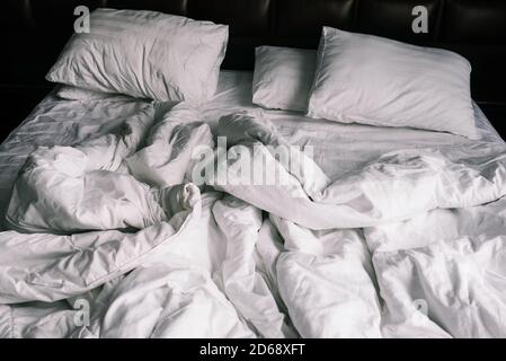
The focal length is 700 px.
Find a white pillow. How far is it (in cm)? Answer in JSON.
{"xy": [145, 55], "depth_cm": 271.3}
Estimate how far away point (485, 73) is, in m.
2.986
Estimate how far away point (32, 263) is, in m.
1.932
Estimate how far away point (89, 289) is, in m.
1.888
